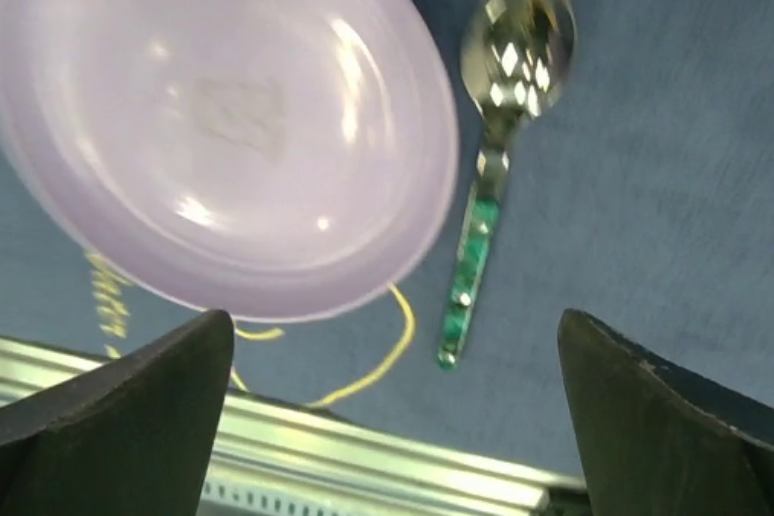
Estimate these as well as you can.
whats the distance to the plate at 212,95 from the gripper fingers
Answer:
approx 6.4 inches
